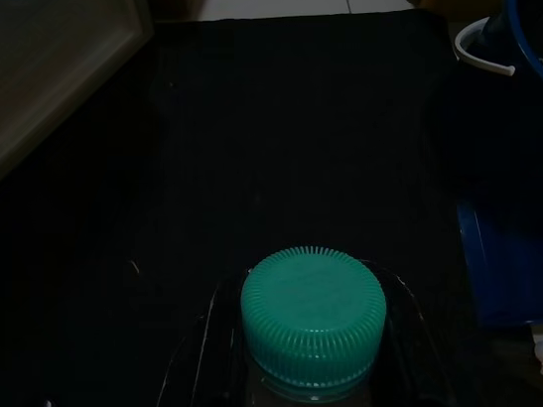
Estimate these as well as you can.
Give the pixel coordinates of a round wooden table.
This image doesn't seem to have a round wooden table in it.

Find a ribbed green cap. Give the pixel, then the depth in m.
(314, 318), 0.067 metres

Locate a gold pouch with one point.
I don't see a gold pouch.

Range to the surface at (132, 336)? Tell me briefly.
Close to 0.623 metres.

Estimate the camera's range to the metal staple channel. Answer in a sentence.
This photo doesn't show any metal staple channel.

